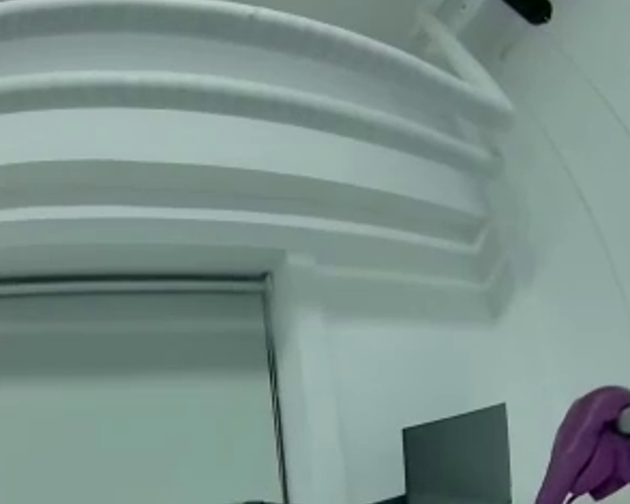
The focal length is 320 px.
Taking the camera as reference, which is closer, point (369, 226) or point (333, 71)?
point (369, 226)

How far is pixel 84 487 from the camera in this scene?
23.89 inches

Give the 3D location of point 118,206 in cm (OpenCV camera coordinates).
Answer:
(-60.3, -17.0, 92.8)

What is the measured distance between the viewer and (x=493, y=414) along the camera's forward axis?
918 millimetres

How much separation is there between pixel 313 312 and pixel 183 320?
1.453 ft

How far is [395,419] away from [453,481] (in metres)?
0.29

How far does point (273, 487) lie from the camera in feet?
2.73

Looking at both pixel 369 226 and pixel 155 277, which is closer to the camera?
pixel 155 277

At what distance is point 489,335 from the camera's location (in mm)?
1345

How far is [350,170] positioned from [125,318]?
3.119ft

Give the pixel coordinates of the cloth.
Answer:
(596,449)

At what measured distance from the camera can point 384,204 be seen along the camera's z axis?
1.32 m

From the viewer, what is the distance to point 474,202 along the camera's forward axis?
5.074 feet

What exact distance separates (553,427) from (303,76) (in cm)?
189.5

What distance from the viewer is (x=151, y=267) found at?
989 millimetres

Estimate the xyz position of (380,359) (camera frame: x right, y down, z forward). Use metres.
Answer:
(0.226, 0.348, 1.035)

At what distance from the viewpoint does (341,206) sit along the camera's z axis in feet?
4.20

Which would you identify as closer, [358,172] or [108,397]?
[108,397]
